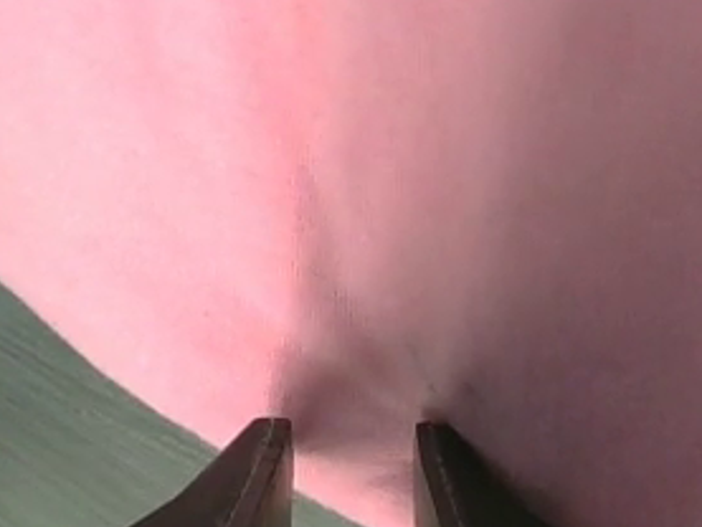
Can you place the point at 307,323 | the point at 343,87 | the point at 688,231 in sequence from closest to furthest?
1. the point at 688,231
2. the point at 343,87
3. the point at 307,323

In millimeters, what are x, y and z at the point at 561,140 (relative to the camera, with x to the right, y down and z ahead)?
(22, -13, 105)

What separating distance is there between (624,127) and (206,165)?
2.71 inches

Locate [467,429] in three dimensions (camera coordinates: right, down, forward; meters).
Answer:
(0.016, 0.023, 0.134)

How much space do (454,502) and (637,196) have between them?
0.124 ft

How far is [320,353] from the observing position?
14.9cm

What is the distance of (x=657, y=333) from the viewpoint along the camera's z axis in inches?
4.22

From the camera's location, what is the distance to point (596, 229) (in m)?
0.107

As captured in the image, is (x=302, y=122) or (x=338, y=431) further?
(x=338, y=431)

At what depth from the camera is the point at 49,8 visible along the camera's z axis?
0.162m

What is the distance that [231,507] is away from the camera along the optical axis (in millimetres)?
103

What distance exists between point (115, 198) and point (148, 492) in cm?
10.1

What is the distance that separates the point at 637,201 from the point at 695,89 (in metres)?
0.014

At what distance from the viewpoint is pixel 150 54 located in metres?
0.147

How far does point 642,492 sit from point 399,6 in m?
0.064

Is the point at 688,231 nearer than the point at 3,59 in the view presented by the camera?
Yes

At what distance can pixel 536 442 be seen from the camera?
12.5 centimetres

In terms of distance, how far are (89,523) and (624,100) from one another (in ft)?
0.752

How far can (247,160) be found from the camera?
14.1 centimetres

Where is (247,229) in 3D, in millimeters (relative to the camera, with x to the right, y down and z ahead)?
(-15, -5, 148)

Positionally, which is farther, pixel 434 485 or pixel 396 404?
pixel 396 404

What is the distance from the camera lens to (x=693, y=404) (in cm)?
10.8

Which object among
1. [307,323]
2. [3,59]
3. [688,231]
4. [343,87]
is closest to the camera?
[688,231]
